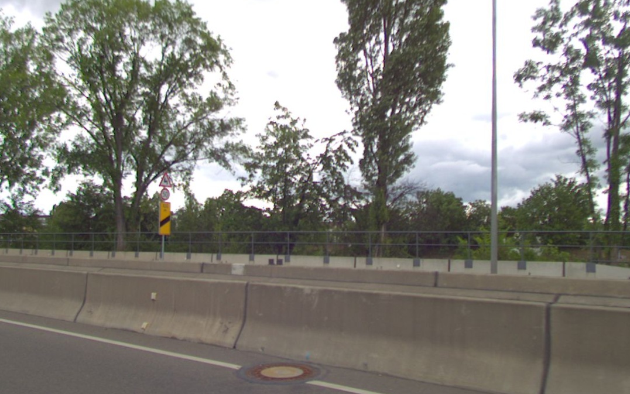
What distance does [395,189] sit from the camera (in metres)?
28.7

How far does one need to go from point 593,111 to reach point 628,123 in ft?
4.56

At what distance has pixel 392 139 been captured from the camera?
25522 mm

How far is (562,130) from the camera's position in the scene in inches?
1006

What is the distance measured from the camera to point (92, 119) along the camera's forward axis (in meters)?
39.3

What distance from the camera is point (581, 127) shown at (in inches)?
984

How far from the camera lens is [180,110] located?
36.7 m

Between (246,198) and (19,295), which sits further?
(246,198)

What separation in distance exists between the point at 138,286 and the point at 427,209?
20.6m

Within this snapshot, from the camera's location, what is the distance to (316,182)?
32.4 metres

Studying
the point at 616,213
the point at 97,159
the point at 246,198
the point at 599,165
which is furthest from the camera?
the point at 97,159

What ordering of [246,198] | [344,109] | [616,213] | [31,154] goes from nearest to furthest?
[616,213] < [344,109] < [246,198] < [31,154]

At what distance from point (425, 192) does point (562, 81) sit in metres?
7.72

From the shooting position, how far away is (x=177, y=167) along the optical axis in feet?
124

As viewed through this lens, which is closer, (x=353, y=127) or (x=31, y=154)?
(x=353, y=127)

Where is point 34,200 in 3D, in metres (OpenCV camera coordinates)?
(-22.61, 0.25, 45.39)

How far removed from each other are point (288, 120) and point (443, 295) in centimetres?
2739

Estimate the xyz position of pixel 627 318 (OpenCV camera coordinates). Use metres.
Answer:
(2.47, 0.95, 4.87)

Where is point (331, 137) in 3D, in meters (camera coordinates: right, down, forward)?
(0.86, -3.27, 33.66)

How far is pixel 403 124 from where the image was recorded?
83.7ft

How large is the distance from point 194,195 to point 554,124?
81.2 feet

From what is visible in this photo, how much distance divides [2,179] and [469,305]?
50807mm

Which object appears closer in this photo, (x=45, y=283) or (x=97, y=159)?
(x=45, y=283)
